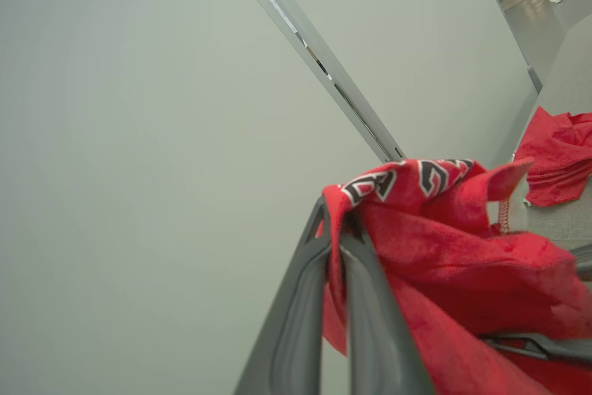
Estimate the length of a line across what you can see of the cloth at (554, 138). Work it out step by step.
Real size ≈ 13.3 cm
Opposite edges: (532, 117), (591, 173)
Size in pixels = √((591 - 532)² + (173 - 117)²) = 81 px
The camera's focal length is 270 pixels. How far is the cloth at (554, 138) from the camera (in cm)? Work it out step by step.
Distance from the camera = focal length · real size / size in pixels = 270 · 13.3 / 81 = 44.3 cm
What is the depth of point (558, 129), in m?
0.43
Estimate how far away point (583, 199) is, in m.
0.42
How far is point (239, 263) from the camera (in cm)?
50.3
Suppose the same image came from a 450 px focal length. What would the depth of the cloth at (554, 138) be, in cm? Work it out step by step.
Distance from the camera = focal length · real size / size in pixels = 450 · 13.3 / 81 = 73.9 cm
